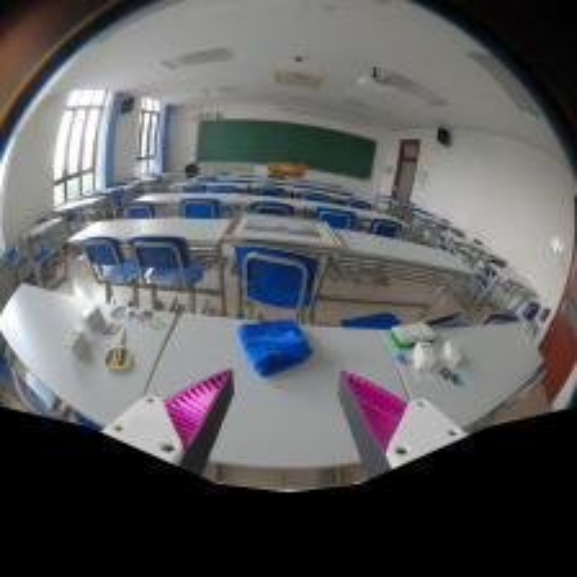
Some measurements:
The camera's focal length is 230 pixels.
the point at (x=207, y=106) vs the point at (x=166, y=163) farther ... point at (x=166, y=163)
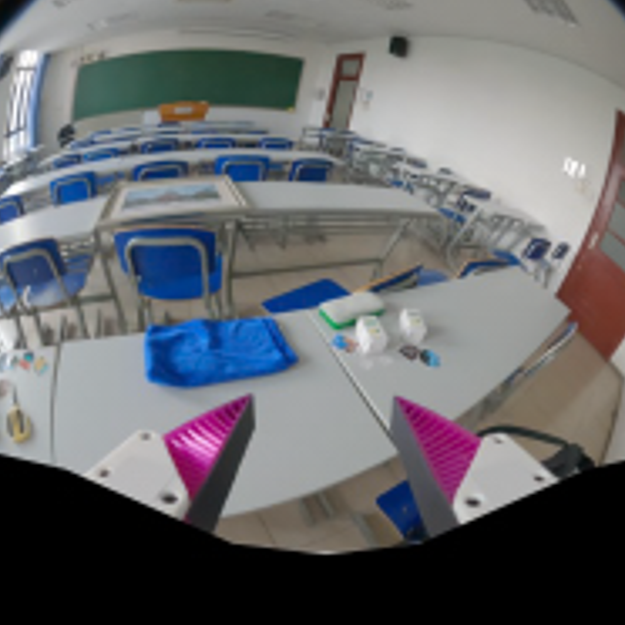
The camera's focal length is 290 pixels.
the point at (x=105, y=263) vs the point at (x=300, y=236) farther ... point at (x=300, y=236)
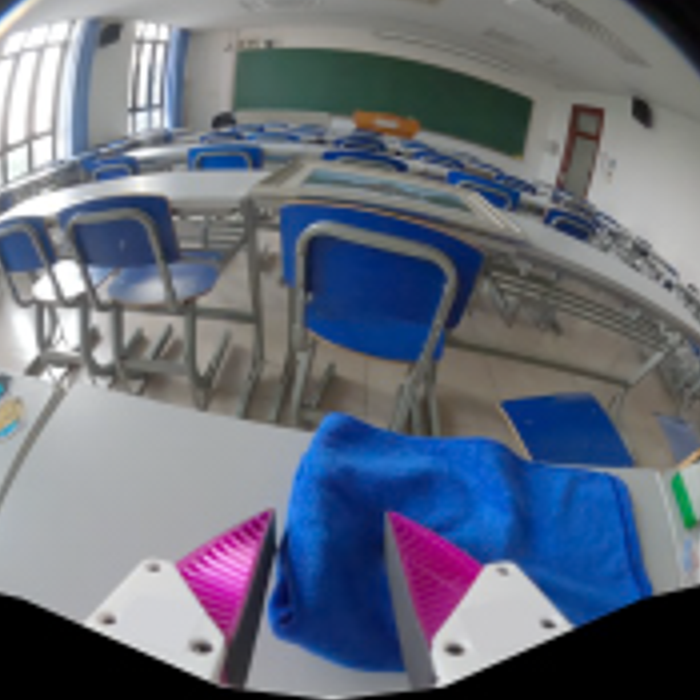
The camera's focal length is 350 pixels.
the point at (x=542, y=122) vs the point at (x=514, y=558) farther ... point at (x=542, y=122)
